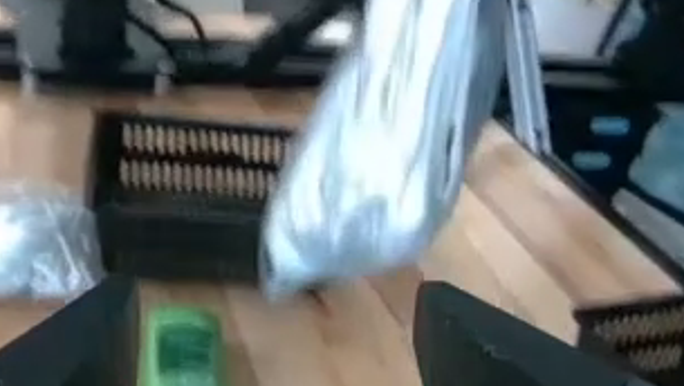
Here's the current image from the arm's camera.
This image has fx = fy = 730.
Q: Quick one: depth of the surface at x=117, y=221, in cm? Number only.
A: 36.7
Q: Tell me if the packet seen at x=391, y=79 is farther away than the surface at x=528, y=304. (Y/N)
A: N
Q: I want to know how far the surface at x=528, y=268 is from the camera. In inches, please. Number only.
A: 20.1
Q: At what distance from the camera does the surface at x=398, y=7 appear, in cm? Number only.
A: 14.0
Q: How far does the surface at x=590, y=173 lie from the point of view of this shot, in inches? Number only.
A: 33.6
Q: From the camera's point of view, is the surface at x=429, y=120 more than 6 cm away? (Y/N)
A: Y
